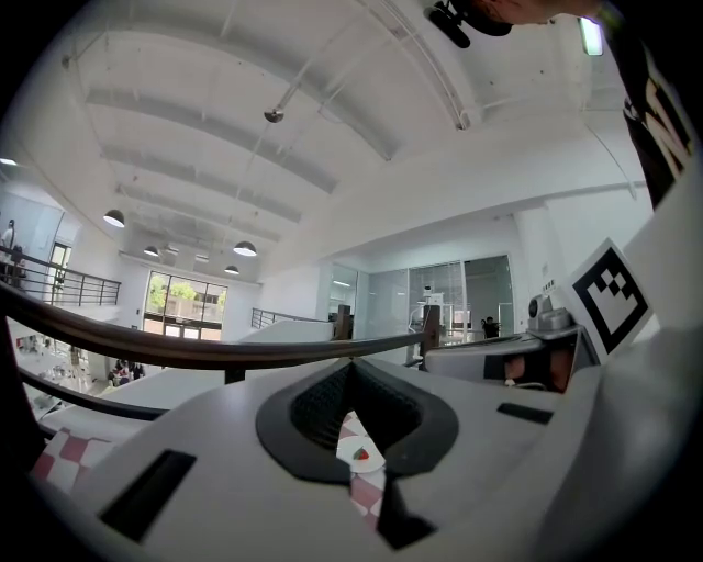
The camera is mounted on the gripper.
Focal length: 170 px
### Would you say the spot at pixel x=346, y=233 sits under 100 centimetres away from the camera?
no

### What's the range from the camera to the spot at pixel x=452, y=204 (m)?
1.522 metres

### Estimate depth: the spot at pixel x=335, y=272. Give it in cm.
413.1 centimetres

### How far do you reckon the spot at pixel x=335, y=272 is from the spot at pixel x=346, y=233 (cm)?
157.7 centimetres

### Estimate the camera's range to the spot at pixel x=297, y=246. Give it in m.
4.046 metres

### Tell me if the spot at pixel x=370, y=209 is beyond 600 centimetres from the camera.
no

